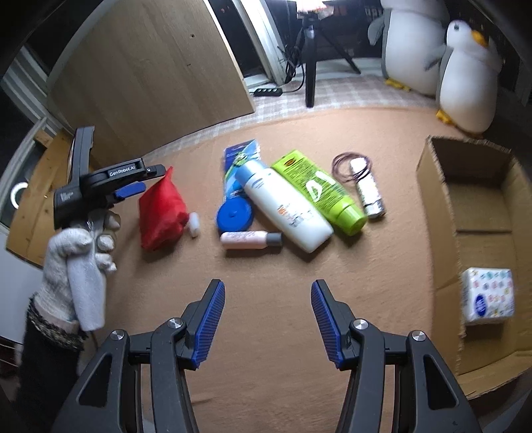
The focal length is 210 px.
<question>To tow the blue packet located at (239, 154) over to the green packet located at (320, 188), which way should the robot drag it, right or left?</question>
<answer>right</answer>
<question>If a gripper meant to grasp the leftmost of the blue packet located at (239, 154) or the green packet located at (320, 188) in the image slipped onto the other one, which did it end up grasping?</question>
<answer>the green packet</answer>
